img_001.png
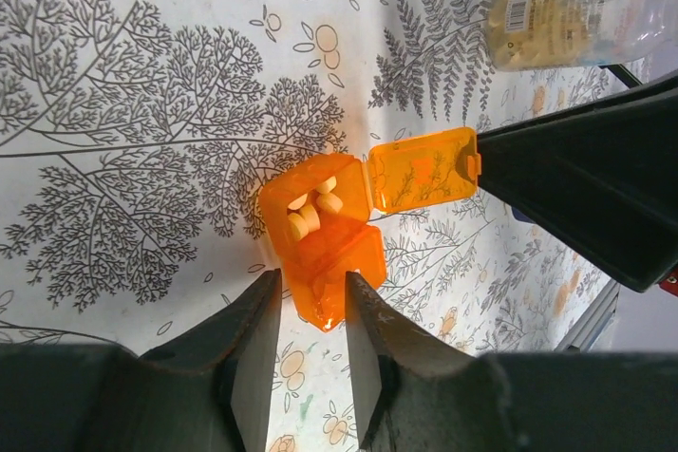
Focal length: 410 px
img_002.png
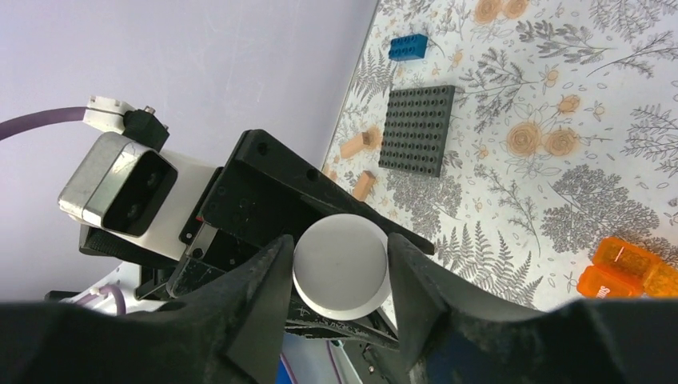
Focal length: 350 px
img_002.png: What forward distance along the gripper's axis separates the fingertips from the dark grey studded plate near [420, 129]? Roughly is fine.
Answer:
Approx. 322 mm.
